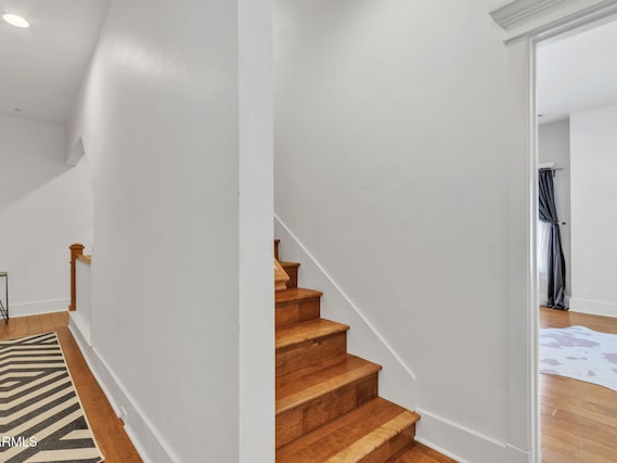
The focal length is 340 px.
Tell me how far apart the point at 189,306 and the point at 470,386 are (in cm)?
131

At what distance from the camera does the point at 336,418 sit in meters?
1.67

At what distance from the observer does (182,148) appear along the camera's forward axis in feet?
4.31

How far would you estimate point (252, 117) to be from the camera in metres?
0.98

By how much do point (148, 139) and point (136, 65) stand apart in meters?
0.52

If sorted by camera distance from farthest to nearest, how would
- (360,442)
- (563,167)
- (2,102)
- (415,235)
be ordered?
(563,167) → (2,102) → (415,235) → (360,442)

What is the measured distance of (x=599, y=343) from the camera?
3398 millimetres

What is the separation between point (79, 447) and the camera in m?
1.72

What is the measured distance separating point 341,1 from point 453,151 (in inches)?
52.5

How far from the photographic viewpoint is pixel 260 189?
3.29 feet

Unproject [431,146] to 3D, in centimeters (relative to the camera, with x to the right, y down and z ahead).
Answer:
(63, -43, 174)

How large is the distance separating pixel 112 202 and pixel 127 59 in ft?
2.94

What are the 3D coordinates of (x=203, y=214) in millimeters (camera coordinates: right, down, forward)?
(-358, -59, 1148)

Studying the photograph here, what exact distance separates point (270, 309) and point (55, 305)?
5.25 metres

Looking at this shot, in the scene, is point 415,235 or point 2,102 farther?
point 2,102

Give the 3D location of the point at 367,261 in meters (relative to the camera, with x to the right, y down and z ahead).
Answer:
(0.35, 0.18, 2.06)

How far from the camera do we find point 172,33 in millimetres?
1397

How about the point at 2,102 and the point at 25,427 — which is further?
the point at 2,102

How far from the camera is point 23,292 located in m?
4.62

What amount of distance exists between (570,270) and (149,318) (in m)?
5.60

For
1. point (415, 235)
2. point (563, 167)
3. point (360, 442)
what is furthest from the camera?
point (563, 167)

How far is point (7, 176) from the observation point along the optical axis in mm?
4501

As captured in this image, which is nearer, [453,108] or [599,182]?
[453,108]
